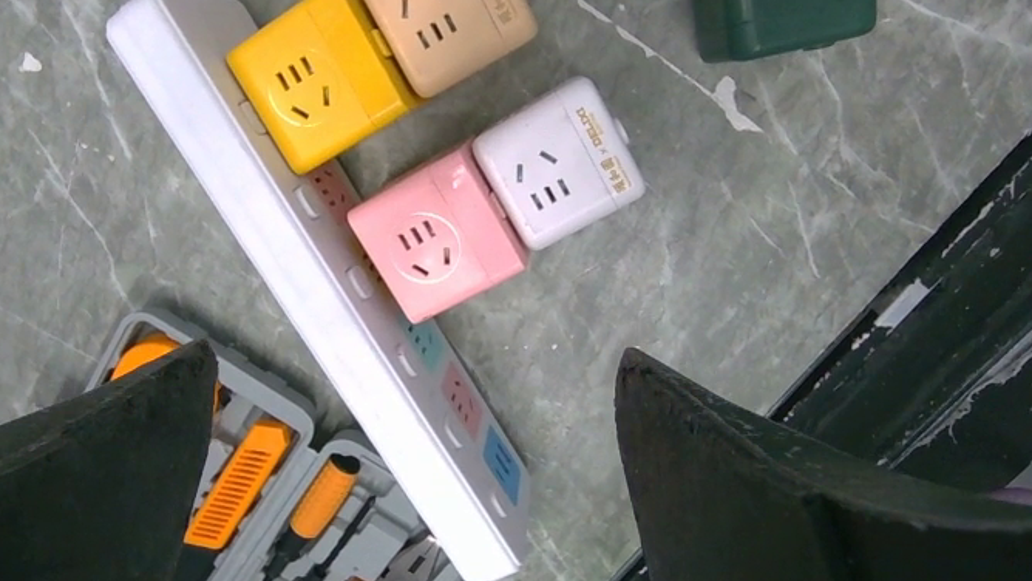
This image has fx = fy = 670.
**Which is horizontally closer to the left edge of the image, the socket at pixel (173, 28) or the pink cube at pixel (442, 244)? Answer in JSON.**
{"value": "the socket"}

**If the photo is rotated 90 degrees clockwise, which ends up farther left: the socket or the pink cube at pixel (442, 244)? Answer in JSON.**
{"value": "the pink cube"}

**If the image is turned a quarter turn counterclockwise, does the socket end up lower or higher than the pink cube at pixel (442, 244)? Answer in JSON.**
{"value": "lower"}

